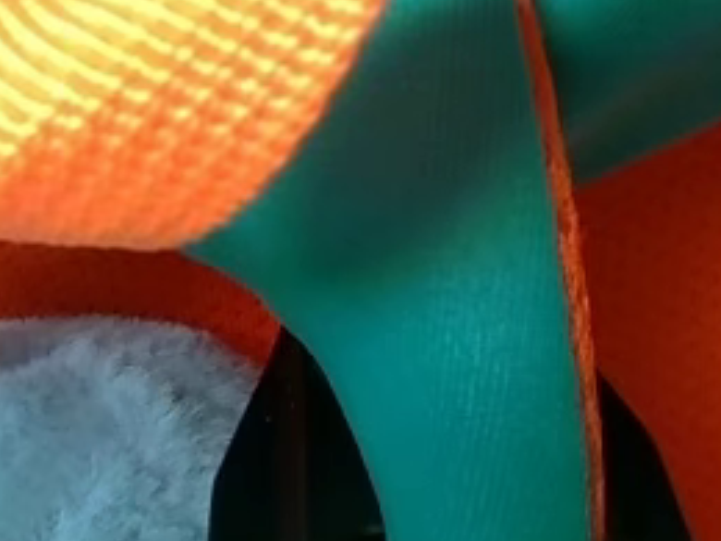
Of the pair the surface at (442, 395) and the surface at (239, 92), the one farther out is the surface at (442, 395).
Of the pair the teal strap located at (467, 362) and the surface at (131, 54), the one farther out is the teal strap located at (467, 362).
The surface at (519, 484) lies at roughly 0.081 meters from the camera.
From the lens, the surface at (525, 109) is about 0.080 meters away.
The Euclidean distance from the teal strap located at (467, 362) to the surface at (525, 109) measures 0.019 meters.
